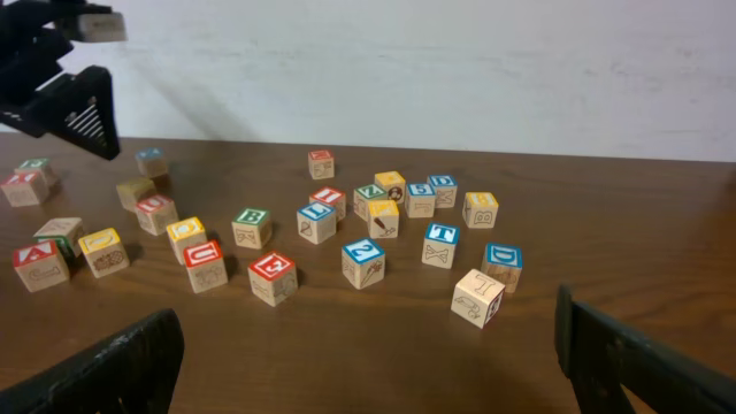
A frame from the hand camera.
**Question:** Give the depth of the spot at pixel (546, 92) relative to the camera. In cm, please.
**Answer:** 56.1cm

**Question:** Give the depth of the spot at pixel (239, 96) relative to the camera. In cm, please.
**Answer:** 59.1cm

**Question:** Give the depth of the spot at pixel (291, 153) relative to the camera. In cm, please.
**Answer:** 58.8cm

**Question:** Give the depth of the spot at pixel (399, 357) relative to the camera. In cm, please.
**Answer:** 28.1cm

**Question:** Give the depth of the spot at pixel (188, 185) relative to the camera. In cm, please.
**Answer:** 49.6cm

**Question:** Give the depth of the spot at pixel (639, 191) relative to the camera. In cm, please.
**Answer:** 51.1cm

